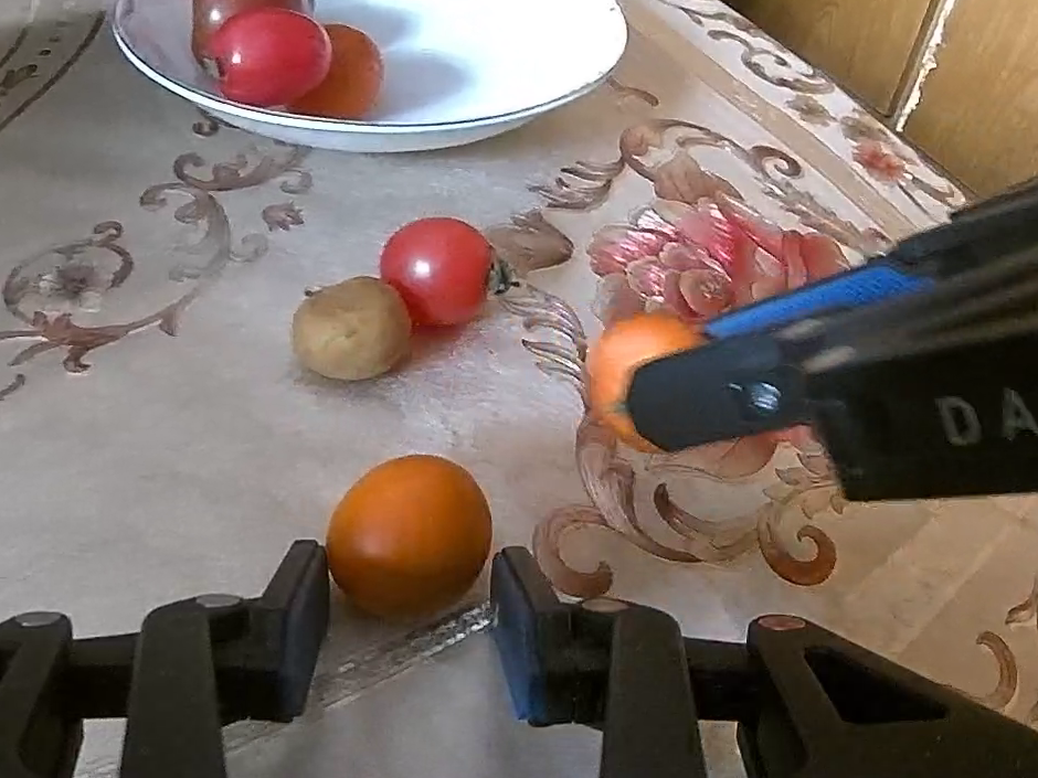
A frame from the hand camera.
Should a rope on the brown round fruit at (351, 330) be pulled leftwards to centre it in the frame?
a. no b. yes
a
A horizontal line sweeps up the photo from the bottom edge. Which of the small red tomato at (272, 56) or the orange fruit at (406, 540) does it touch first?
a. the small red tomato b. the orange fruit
b
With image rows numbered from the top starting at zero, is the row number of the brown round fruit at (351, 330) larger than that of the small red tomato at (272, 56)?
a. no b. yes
b
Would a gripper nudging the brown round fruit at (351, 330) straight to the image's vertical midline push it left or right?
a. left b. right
b
